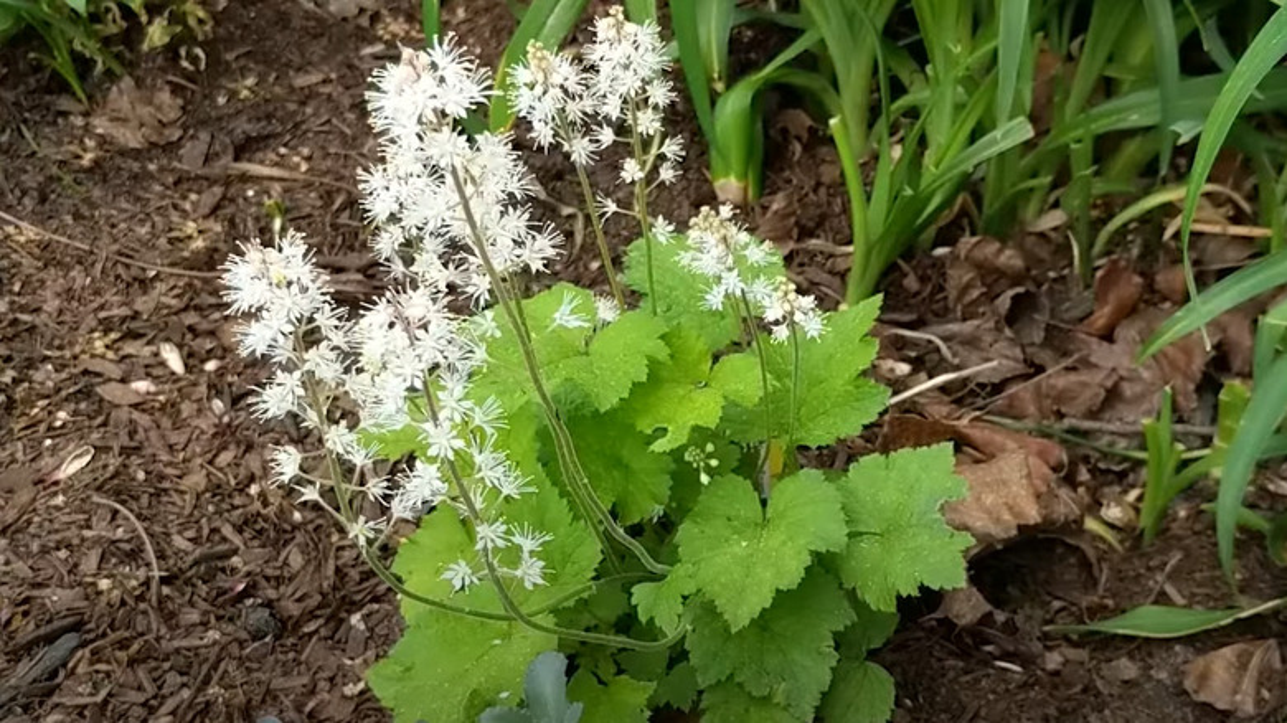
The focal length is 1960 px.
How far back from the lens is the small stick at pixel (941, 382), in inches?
31.9 in from the camera.
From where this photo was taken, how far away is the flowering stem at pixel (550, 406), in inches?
Its depth is about 22.9 in.
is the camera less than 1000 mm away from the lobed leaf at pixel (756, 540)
Yes.
